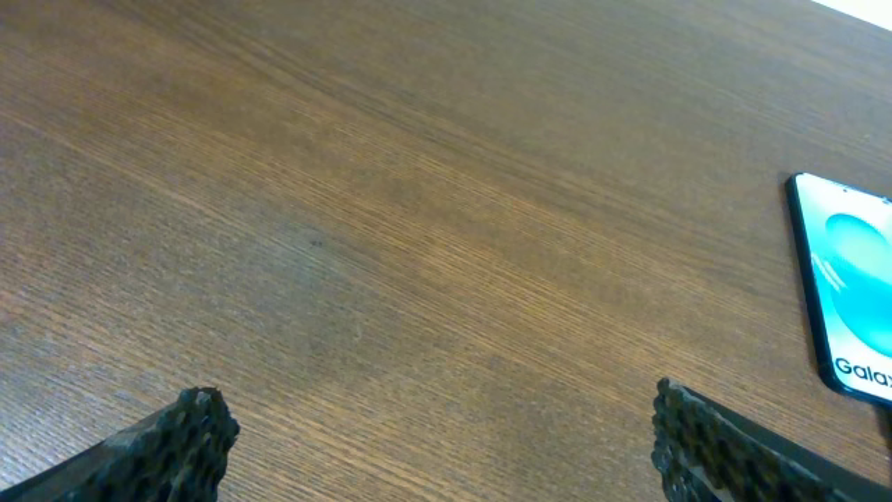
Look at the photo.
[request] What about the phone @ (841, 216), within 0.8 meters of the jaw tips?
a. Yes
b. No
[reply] a. Yes
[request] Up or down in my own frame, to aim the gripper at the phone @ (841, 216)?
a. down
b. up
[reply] a. down
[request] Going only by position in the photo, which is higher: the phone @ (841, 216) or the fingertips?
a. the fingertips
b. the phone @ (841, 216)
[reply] b. the phone @ (841, 216)
